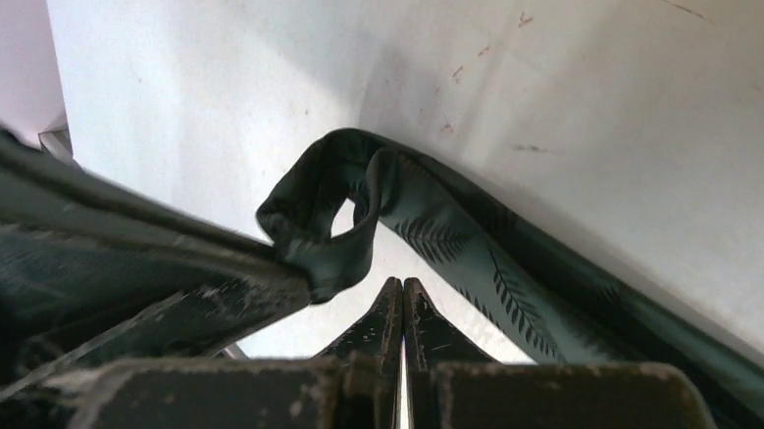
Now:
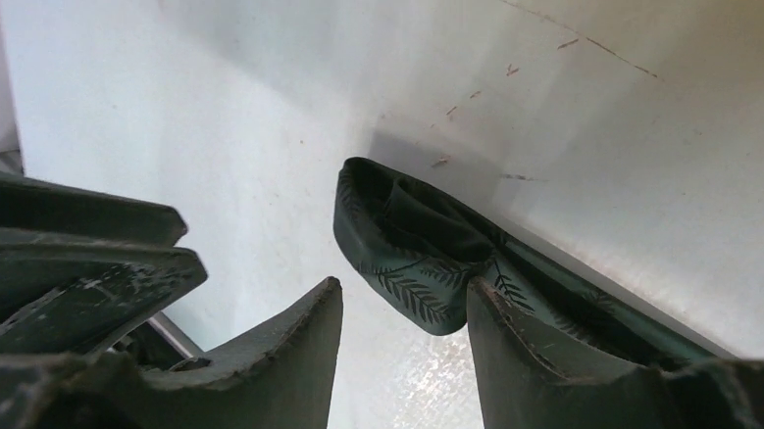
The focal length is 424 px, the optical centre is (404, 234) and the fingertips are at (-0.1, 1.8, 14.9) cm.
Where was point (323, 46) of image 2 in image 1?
[325, 3]
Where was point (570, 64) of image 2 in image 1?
[593, 8]
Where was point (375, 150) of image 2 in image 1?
[379, 119]
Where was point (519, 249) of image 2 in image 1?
[530, 233]
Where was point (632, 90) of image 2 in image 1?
[670, 37]
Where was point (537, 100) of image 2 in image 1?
[554, 55]
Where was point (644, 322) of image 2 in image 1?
[677, 327]
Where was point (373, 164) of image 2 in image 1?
[361, 135]
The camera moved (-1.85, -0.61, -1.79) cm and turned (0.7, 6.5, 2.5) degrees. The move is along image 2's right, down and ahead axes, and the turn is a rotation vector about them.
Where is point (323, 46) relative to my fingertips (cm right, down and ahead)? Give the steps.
Match in image 1: (325, 3)
Lens distortion: small
Corrected for the turn = (325, 3) rotated by (-0.7, -6.5, -2.5) degrees = (264, 8)
Disparity in x = 264 - 323 = -59 px
Pixels from centre = 264 - 404 = -140 px
Depth = (focal length * move right - pixels from centre * move ahead) / disparity = (424 * (-1.85) - (-140) * (-1.79)) / (-59) = (-784.4 - 250.6) / (-59) = -1035 / (-59) = 17.5 cm
Right of the camera = (x - centre x) * depth / focal length = (323 - 404) * 17.5 / 424 = -3.3 cm
Down from the camera = (y - centre y) * depth / focal length = (46 - 234) * 17.5 / 424 = -7.8 cm
Offset = (right, down, depth) - fingertips = (-3.3, -7.8, 17.5) - (-0.1, 1.8, 14.9) = (-3.2, -9.6, 2.6) cm
Between the fingers? no
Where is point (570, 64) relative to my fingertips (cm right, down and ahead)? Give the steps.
Match in image 1: (593, 8)
Lens distortion: small
Corrected for the turn = (593, 8) rotated by (-0.7, -6.5, -2.5) degrees = (528, 17)
Disparity in y = 17 - 64 = -47 px
Pixels from centre = 17 - 234 = -217 px
Depth = (focal length * move down - pixels from centre * move ahead) / disparity = (424 * (-0.61) - (-217) * (-1.79)) / (-47) = (-258.64 - 388.43) / (-47) = -647.07 / (-47) = 13.8 cm
Right of the camera = (x - centre x) * depth / focal length = (570 - 404) * 13.8 / 424 = 5.4 cm
Down from the camera = (y - centre y) * depth / focal length = (64 - 234) * 13.8 / 424 = -5.5 cm
Offset = (right, down, depth) - fingertips = (5.4, -5.5, 13.8) - (-0.1, 1.8, 14.9) = (5.5, -7.3, -1.1) cm
Between the fingers? no
